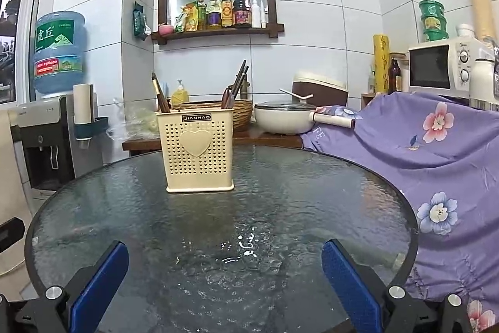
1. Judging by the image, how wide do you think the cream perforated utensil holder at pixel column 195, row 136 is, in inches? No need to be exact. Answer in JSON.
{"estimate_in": 5}
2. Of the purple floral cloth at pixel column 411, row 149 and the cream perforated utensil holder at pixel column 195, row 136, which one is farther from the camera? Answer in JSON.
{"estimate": "purple floral cloth"}
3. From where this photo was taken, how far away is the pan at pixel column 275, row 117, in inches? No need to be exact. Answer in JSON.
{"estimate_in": 38}
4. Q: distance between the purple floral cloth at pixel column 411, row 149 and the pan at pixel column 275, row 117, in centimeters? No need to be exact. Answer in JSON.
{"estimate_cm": 56}
